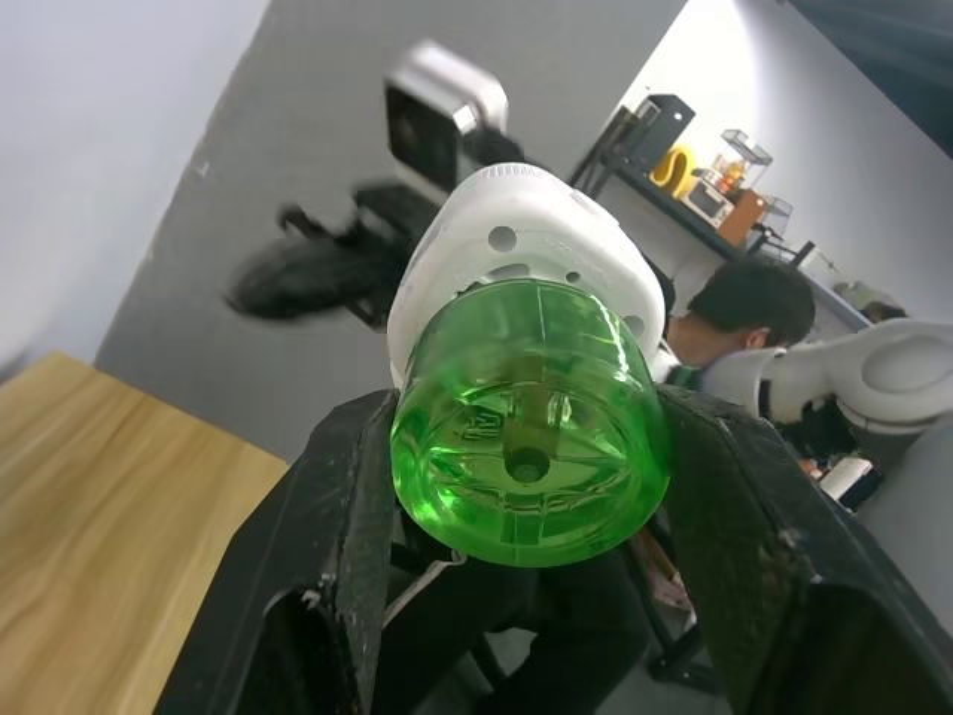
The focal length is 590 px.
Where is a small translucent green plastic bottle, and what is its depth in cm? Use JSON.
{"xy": [530, 443], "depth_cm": 9.1}
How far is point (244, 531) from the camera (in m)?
0.066
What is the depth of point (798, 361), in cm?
32.6
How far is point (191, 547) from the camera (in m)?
0.434
